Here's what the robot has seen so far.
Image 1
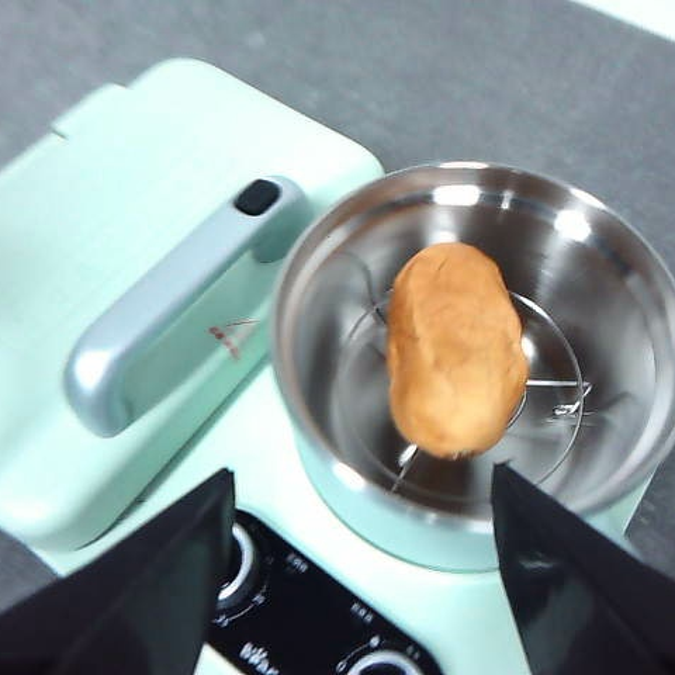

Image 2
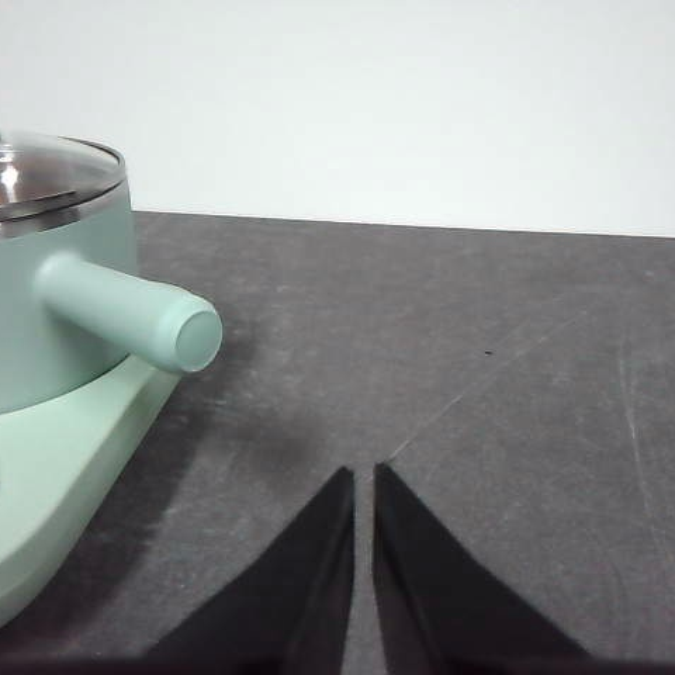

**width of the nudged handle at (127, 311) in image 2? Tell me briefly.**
Just about 0.027 m.

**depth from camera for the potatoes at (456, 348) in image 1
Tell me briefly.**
Maybe 0.234 m.

